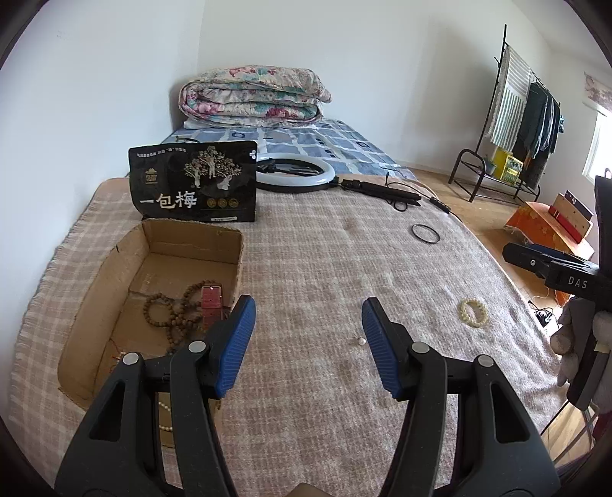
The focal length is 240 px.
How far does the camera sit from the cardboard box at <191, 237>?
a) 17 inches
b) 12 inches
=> b) 12 inches
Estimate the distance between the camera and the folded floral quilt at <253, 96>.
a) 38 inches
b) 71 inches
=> a) 38 inches
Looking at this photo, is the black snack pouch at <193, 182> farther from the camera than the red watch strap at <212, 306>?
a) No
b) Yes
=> b) Yes
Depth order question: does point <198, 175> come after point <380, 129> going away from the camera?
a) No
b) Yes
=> a) No
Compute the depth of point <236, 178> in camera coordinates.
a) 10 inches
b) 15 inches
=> b) 15 inches
